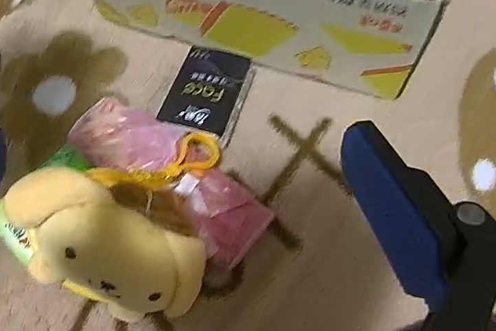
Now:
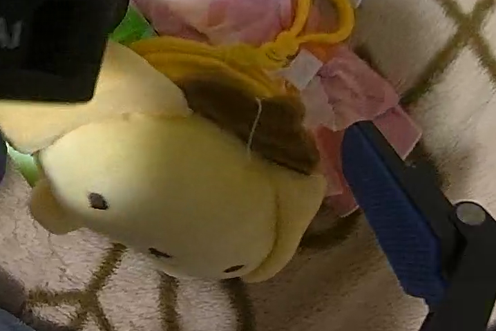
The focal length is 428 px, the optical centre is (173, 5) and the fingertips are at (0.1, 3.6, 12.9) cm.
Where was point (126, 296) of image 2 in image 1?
out of view
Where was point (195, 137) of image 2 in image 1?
[119, 215]
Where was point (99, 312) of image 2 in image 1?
out of view
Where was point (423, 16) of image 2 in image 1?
[274, 145]
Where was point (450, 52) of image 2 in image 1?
[293, 164]
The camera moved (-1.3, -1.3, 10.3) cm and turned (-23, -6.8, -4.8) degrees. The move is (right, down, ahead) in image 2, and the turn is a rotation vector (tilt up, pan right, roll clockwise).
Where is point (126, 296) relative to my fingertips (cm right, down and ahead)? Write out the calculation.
Same point in image 1: out of view, so can't triangulate
Depth ≈ 13.3 cm
Right of the camera ≈ -1.8 cm
Down from the camera ≈ 10.9 cm
From the fingertips = (right, down, depth) - fingertips = (-1.8, 10.9, 13.3) - (0.1, 3.6, 12.9) = (-1.9, 7.3, 0.4) cm
Is that point where the fingertips would close? no
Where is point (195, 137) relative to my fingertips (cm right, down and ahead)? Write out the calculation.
Same point in image 1: (119, 215)
Lens distortion: too large to triangulate
Depth ≈ 9.8 cm
Right of the camera = (x - centre x) · depth / focal length = (195 - 173) · 9.8 / 428 = 0.5 cm
Down from the camera = (y - centre y) · depth / focal length = (137 - 5) · 9.8 / 428 = 3.0 cm
From the fingertips = (right, down, depth) - fingertips = (0.5, 3.0, 9.8) - (0.1, 3.6, 12.9) = (0.4, -0.6, -3.1) cm
Is that point where the fingertips would close? maybe
